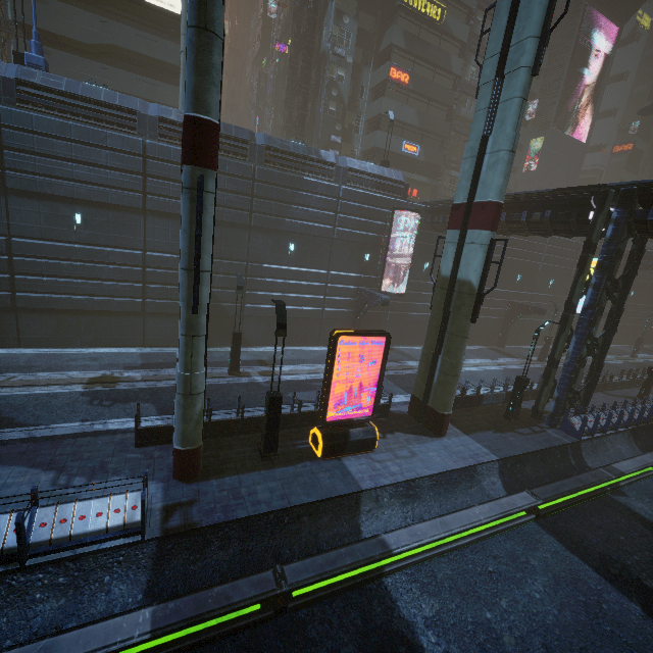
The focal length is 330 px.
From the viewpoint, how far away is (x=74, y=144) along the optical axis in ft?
54.3

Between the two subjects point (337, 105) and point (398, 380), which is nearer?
point (398, 380)

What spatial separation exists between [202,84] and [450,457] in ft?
48.7

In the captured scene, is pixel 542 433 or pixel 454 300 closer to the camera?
pixel 454 300

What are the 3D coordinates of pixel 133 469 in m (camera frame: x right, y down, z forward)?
(-6.15, 4.56, 10.39)

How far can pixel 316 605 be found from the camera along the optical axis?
27.1ft

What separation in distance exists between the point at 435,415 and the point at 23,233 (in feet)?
73.5

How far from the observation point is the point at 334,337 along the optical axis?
11.3 meters

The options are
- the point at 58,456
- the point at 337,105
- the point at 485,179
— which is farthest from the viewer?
the point at 337,105

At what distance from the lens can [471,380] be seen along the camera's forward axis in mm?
23078

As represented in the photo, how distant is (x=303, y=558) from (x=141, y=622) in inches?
147

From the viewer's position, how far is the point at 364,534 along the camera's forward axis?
10.3 m

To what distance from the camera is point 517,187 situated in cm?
4803

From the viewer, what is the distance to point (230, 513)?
9273 millimetres

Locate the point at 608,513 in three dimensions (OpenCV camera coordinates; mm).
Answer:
(11307, 7504, 13086)

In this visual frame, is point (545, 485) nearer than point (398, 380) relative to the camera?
Yes

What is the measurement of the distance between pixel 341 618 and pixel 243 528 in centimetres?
331

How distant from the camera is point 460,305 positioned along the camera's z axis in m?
13.7

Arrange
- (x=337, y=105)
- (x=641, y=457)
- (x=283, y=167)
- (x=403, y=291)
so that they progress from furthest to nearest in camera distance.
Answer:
(x=337, y=105) → (x=403, y=291) → (x=283, y=167) → (x=641, y=457)

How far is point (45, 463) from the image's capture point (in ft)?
33.3

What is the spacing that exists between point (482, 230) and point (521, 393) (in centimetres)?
964

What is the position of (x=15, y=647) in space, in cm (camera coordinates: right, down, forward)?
(-583, 602, 613)

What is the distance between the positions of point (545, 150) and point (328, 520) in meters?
55.0
